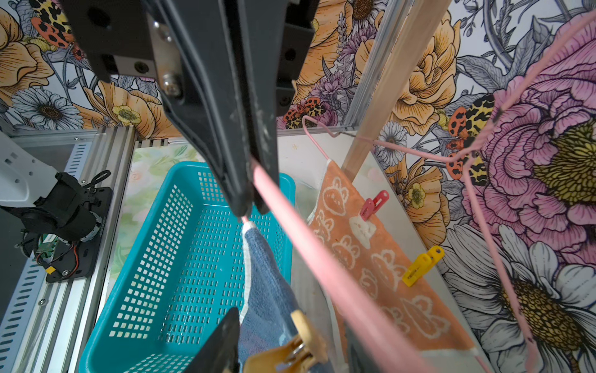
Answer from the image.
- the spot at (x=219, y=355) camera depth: 68 mm
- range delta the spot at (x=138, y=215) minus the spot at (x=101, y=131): -111 mm
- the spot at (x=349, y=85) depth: 660 mm
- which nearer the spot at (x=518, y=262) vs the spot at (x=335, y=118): The spot at (x=518, y=262)
